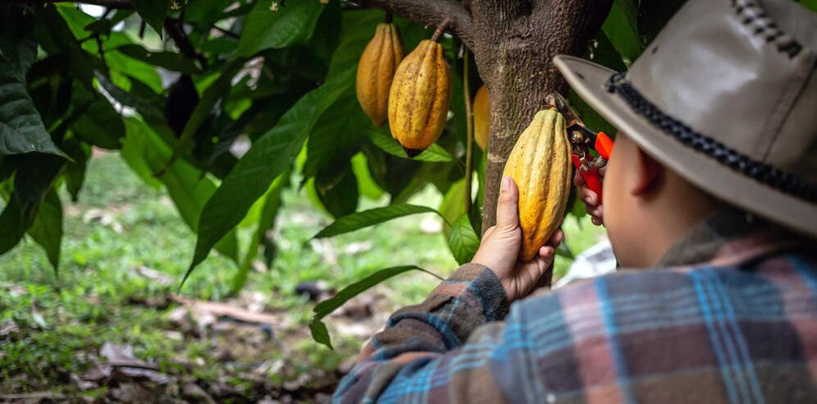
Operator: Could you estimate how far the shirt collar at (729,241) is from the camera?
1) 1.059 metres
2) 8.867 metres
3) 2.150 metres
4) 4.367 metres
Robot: 1)
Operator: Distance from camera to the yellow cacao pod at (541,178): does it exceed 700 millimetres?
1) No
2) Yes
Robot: 2)
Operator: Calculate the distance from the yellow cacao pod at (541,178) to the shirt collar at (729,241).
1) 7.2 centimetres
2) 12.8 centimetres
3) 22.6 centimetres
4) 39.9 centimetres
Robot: 3)
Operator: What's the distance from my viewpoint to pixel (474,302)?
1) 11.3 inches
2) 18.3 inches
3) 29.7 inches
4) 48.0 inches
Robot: 4)
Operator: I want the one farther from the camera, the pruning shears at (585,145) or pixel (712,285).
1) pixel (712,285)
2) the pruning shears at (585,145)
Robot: 2)
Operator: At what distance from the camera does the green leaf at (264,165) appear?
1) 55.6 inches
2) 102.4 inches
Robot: 1)
